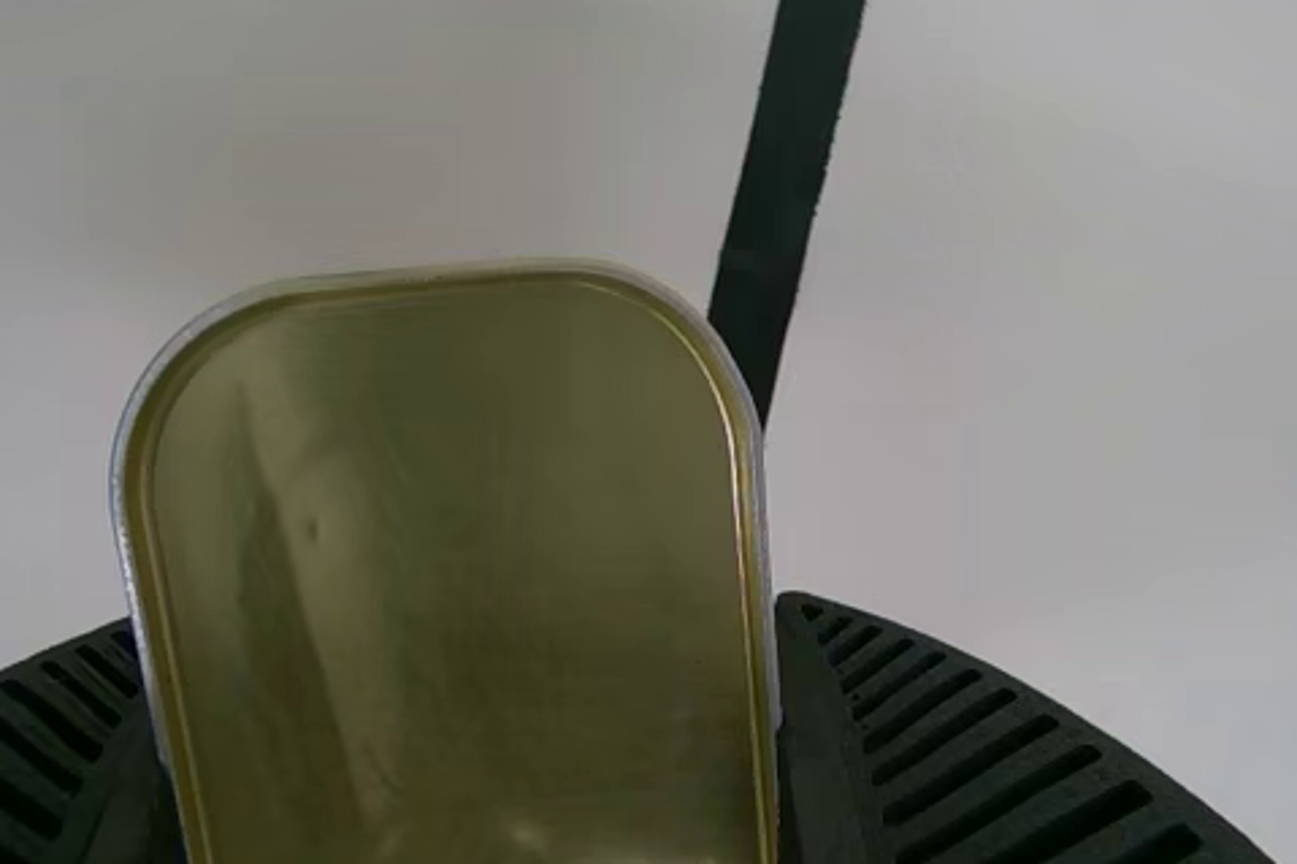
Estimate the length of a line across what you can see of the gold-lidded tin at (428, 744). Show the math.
Actual size ≈ 5.2 cm
Endpoints: (169, 761), (772, 722)
Apparent size = sqrt((772 - 169)^2 + (761 - 722)^2) = 604 px
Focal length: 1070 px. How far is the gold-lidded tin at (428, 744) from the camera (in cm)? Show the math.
Depth = focal length * actual size / apparent size = 1070 * 5.2 / 604 = 9.2 cm
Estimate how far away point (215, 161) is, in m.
0.222
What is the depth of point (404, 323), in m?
0.089
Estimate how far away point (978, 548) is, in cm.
24.5
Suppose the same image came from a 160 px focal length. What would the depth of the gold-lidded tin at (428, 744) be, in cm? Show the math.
Depth = focal length * actual size / apparent size = 160 * 5.2 / 604 = 1.4 cm
